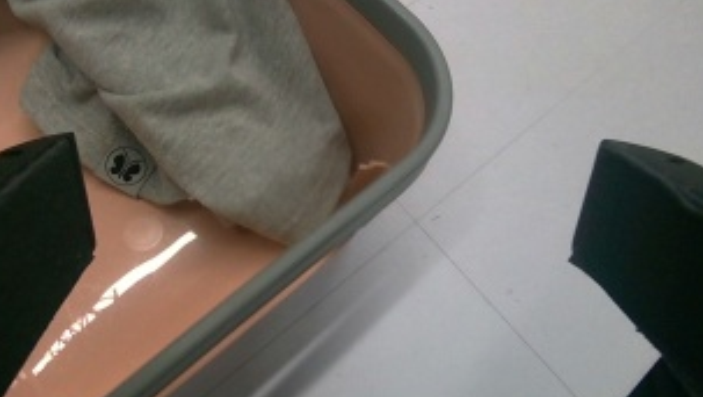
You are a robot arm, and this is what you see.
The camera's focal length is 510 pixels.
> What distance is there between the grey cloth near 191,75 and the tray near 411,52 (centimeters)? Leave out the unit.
8.3
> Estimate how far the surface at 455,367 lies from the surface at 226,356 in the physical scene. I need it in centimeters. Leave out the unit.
9.0
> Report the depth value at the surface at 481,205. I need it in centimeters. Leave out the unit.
23.5
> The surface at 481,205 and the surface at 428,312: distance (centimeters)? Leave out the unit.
5.7
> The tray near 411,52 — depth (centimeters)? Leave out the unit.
15.6
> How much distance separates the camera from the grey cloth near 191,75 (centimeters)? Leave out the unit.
18.3
